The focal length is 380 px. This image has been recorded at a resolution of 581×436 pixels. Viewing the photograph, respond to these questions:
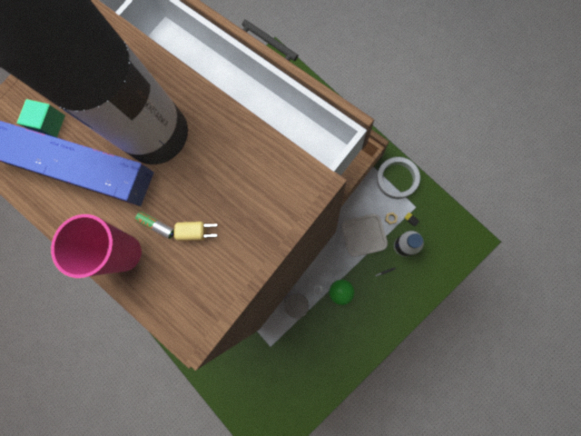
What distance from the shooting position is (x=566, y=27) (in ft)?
6.359

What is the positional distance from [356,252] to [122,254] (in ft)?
1.924

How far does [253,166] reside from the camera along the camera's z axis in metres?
0.487

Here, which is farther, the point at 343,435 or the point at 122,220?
the point at 343,435

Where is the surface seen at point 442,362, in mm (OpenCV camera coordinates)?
(679, 646, 1706)

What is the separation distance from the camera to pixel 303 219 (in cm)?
46.9

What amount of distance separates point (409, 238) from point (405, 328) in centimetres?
22.0

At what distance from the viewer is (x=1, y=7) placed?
24.6 cm

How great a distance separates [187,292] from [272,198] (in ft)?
0.511

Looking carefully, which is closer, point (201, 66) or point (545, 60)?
point (201, 66)

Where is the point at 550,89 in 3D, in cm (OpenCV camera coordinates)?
(128.5, -63.5, 188.8)

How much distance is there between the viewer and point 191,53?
0.645 metres

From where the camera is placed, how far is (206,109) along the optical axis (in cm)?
50.8

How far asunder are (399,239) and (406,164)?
7.71 inches

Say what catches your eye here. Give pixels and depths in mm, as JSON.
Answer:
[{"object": "box", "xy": [74, 163], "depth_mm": 469}, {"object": "ball", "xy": [341, 292], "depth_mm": 832}, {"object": "cylinder", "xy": [296, 305], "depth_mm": 871}, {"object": "cup", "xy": [91, 248], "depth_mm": 453}]

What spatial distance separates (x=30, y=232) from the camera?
6.534 ft

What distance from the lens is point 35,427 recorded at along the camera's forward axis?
1.810 meters
